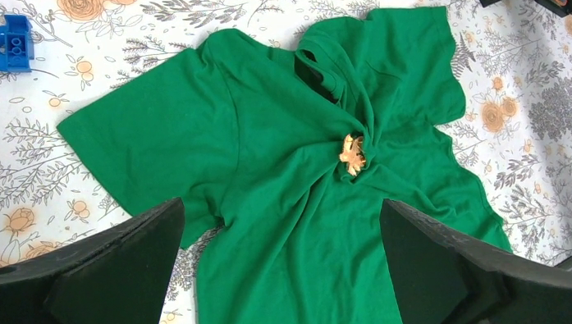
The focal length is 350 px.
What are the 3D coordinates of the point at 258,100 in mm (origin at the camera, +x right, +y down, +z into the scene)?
(-29, -65, 375)

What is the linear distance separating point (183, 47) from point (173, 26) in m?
0.02

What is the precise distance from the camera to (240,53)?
35.8cm

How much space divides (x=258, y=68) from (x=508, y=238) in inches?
16.19

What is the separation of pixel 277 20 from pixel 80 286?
15.14 inches

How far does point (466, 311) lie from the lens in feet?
0.26

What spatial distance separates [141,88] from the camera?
34.0 cm

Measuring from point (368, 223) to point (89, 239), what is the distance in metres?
0.34

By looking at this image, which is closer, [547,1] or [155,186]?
[155,186]

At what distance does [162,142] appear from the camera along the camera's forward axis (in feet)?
1.11

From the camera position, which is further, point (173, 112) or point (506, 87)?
point (506, 87)

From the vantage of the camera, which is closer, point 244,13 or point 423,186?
point 244,13

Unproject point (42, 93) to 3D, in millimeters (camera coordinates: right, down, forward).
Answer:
(-219, -62, 313)

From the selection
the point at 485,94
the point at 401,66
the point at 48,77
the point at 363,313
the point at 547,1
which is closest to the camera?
the point at 48,77

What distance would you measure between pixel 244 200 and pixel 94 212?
135mm

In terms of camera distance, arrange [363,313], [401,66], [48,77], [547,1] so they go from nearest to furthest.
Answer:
[48,77]
[363,313]
[401,66]
[547,1]

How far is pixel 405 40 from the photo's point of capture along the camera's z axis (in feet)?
1.50

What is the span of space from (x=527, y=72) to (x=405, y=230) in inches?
22.56

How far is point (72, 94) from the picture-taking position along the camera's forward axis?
322 mm

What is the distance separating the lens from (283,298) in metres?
0.36

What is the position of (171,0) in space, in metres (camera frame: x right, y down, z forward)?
(-0.119, -0.169, 0.368)

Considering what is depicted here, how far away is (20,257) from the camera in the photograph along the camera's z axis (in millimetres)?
291

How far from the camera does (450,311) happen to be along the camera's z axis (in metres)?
0.09
